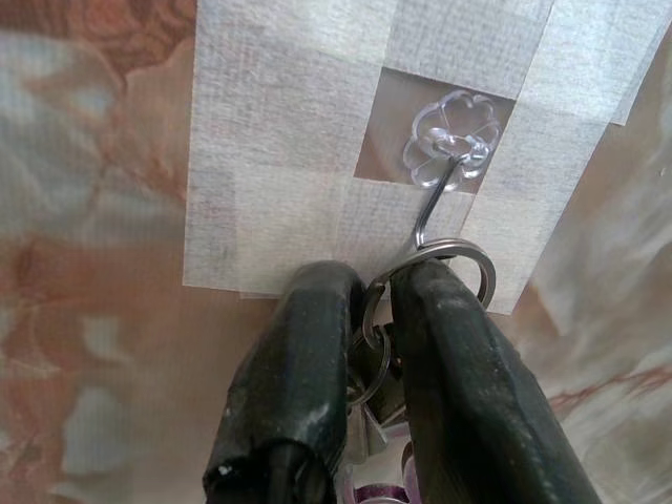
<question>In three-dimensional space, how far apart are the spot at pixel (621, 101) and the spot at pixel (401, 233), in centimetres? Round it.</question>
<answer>6 centimetres</answer>
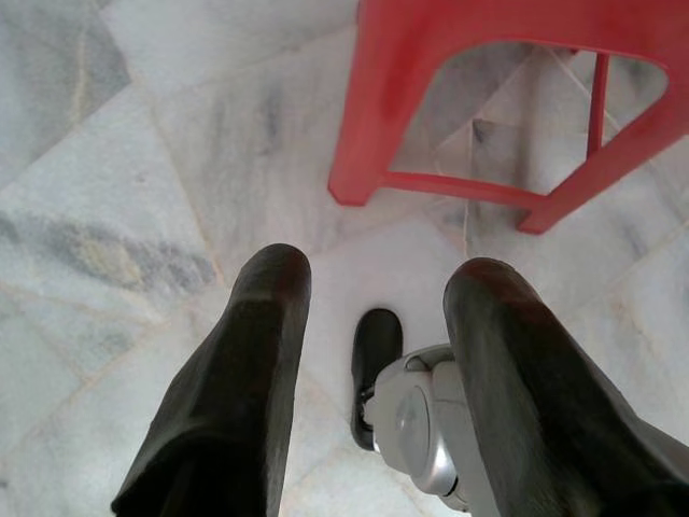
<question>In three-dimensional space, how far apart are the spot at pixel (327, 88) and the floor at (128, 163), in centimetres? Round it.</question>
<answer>33 centimetres</answer>
